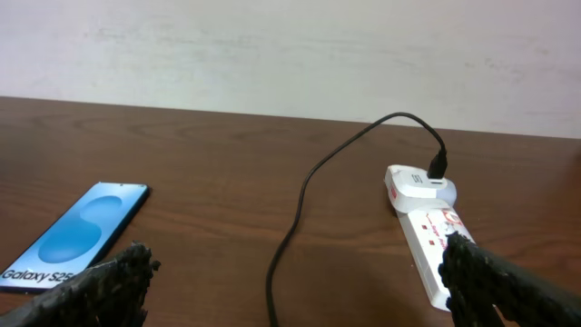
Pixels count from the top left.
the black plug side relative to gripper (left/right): Right.
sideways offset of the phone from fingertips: 21.8 cm left.
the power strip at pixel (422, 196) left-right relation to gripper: Right.
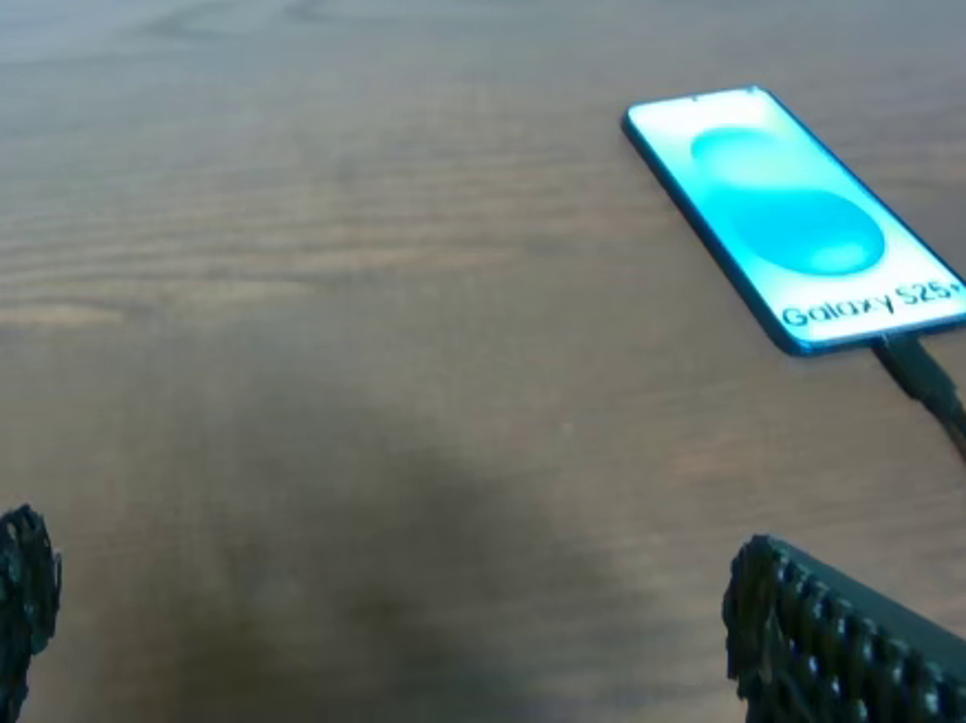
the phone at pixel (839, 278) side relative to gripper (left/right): Right.
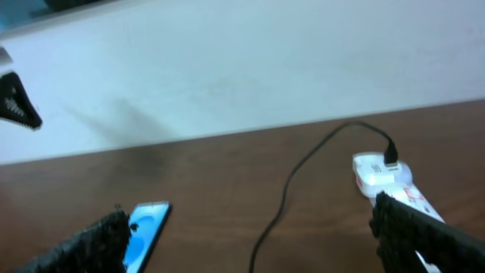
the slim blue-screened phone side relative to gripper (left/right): Left.
